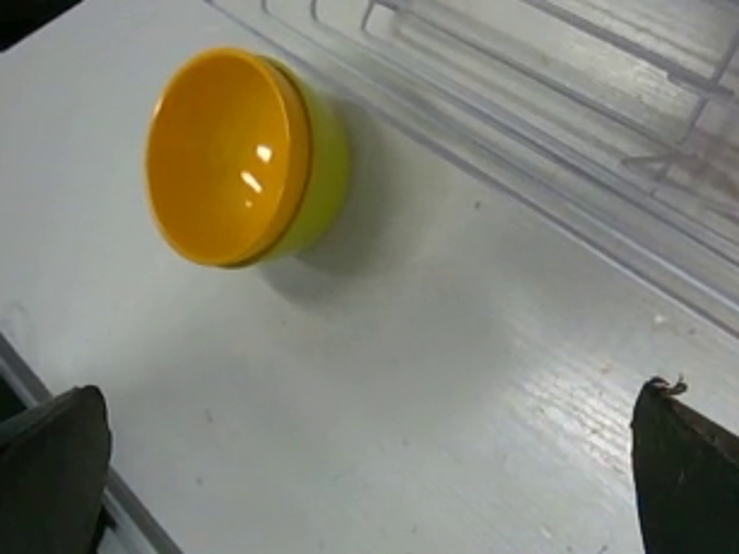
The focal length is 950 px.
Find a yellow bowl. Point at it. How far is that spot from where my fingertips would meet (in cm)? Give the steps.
Where the fingertips would meet: at (366, 411), depth ≈ 14.9 cm
Yellow bowl: at (249, 152), depth ≈ 51.8 cm
Forward = object depth - fingertip depth = 51.8 - 14.9 = 36.9 cm
Right of the fingertips ≈ -7.7 cm
Down from the fingertips ≈ -9.5 cm
Distance = sqrt(forward^2 + right^2 + down^2) = sqrt(36.9^2 + (-7.7)^2 + (-9.5)^2) = 38.9 cm
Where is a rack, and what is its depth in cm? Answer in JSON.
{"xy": [624, 32], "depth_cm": 42.2}
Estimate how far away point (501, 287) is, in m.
0.453
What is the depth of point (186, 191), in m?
0.524
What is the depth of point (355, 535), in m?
0.500
